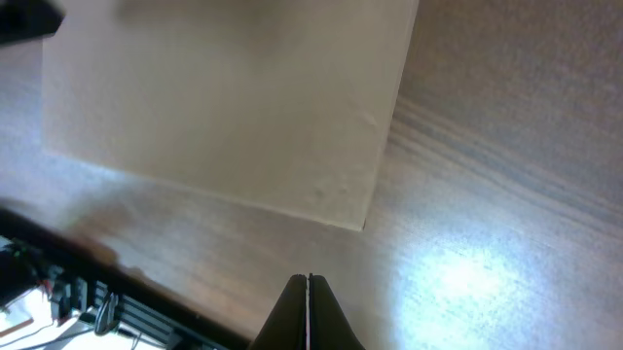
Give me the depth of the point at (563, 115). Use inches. Roughly 8.9 in.
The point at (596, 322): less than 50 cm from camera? Yes.
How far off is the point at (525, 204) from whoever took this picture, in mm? Roughly 256 mm.
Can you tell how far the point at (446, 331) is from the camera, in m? Roughly 0.321 m.
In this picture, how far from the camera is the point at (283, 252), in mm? Roughly 337 mm.
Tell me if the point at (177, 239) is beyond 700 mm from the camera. No.
